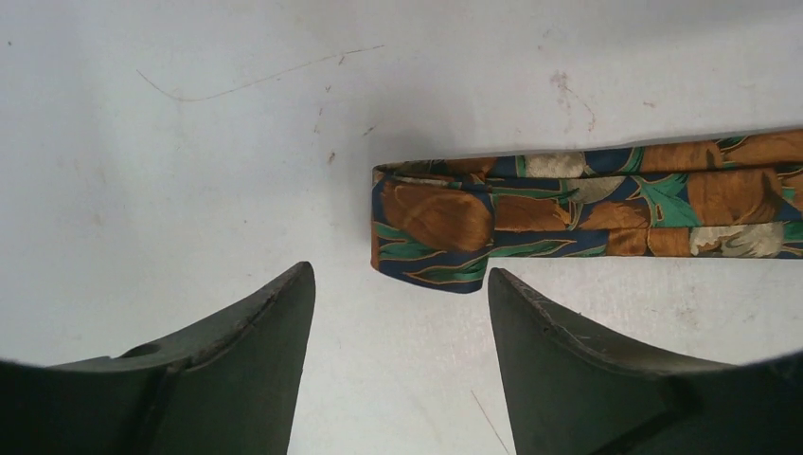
**How far across, left or right, is the fabric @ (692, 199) from the jaws?**
175 mm right, roughly.

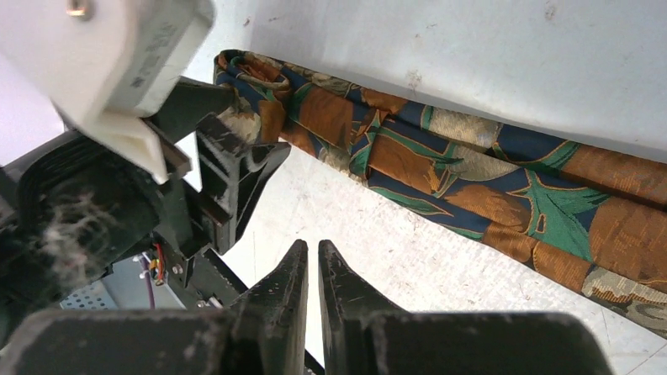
**How far across, left or right, is the fabric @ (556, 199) from the jaws?**
115 mm right, roughly.

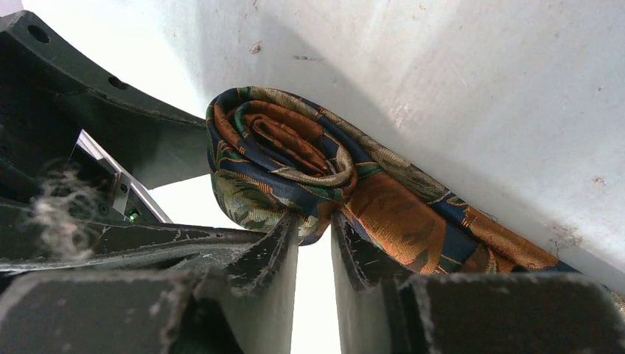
**How far across, left or right, is the fabric @ (293, 160) from the jaws?**
9 mm left, roughly.

